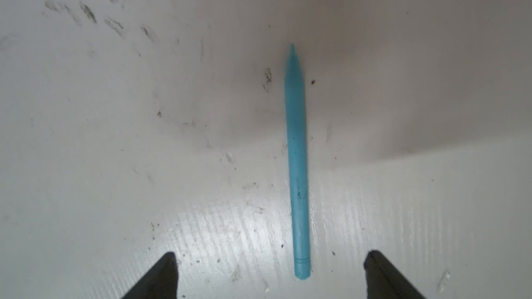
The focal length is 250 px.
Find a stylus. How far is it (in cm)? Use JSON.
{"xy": [296, 159], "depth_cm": 12.5}
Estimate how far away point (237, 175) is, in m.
0.130
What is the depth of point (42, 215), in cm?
14.3
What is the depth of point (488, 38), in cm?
10.8
